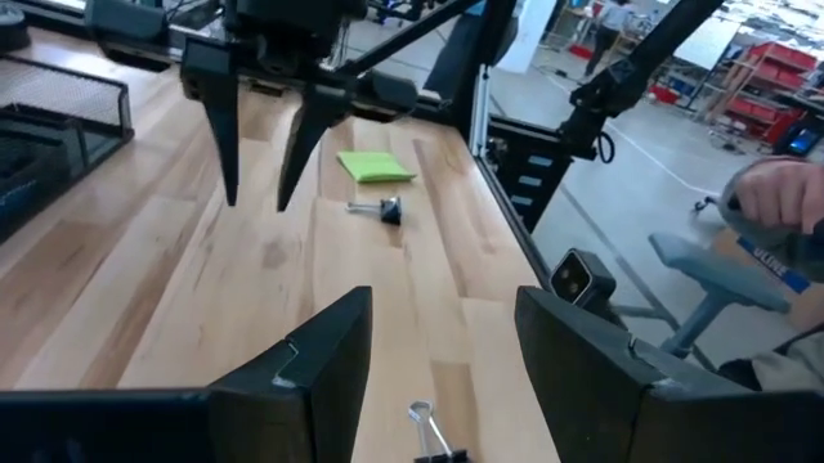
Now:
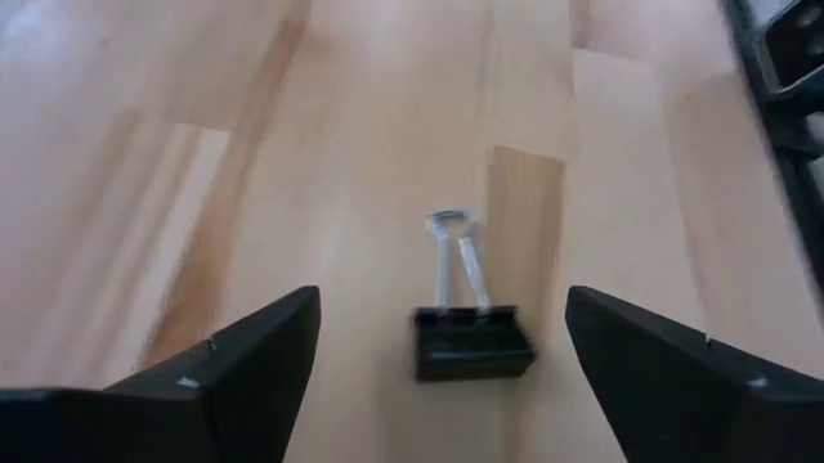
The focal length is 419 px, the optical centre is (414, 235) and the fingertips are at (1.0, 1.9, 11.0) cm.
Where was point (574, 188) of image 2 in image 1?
[478, 379]
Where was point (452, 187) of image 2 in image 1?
[415, 386]
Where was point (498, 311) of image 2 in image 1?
[458, 453]
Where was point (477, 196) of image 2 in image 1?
[430, 391]
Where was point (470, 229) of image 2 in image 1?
[431, 412]
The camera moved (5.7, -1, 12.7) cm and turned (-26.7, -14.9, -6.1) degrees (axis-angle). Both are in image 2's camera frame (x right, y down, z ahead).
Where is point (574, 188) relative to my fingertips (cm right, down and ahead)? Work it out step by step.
Match in image 1: (478, 379)
Lens distortion: small, but the point shifts too little to triangulate reliably
Depth ≈ 16.8 cm
Right of the camera = (x - centre x) · depth / focal length = (574 - 414) · 16.8 / 419 = 6.4 cm
Down from the camera = (y - centre y) · depth / focal length = (188 - 235) · 16.8 / 419 = -1.9 cm
Offset = (right, down, depth) - fingertips = (6.4, -1.9, 16.8) - (1.0, 1.9, 11.0) = (5.4, -3.8, 5.8) cm
Between the fingers? no
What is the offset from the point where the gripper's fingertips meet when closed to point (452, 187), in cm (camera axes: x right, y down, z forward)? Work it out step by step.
Match in image 1: (415, 386)
Lens distortion: small
Without the rotation = (415, 386) rotated by (26.7, 14.9, 6.1) degrees = (520, 190)
Shift in x = 520 - 452 = 68 px
Pixels from centre = 520 - 414 = 106 px
Depth = (focal length · move right - pixels from centre · move ahead) / shift = (419 · 5.7 - 106 · 12.7) / 68 = (2388.3 - 1346.2) / 68 = 1042.1 / 68 = 15.3 cm
Right of the camera = (x - centre x) · depth / focal length = (452 - 414) · 15.3 / 419 = 1.4 cm
Down from the camera = (y - centre y) · depth / focal length = (187 - 235) · 15.3 / 419 = -1.8 cm
Offset = (right, down, depth) - fingertips = (1.4, -1.8, 15.3) - (1.0, 1.9, 11.0) = (0.4, -3.7, 4.3) cm
Between the fingers? no
